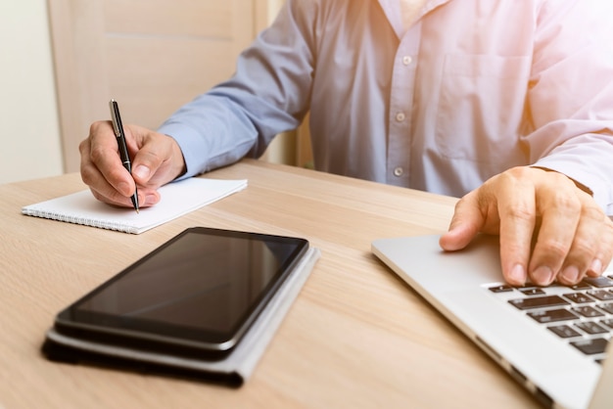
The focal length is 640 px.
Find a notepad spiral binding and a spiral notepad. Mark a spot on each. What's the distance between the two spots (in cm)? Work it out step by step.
Notepad spiral binding: pixel (80, 220), depth ≈ 59.6 cm
Spiral notepad: pixel (125, 215), depth ≈ 61.1 cm
Gap across the image ≈ 3.8 cm
Depth gap = 61.1 − 59.6 = 1.5 cm
Straight-line distance = √(gap across the image² + depth gap²) = √(3.8² + 1.5²) = 4.1 cm
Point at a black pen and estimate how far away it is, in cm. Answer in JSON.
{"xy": [121, 144], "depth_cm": 65.9}
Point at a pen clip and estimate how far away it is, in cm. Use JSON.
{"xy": [115, 117], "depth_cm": 66.3}
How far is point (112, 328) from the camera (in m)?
0.390
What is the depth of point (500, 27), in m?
0.904
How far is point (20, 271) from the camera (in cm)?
49.6
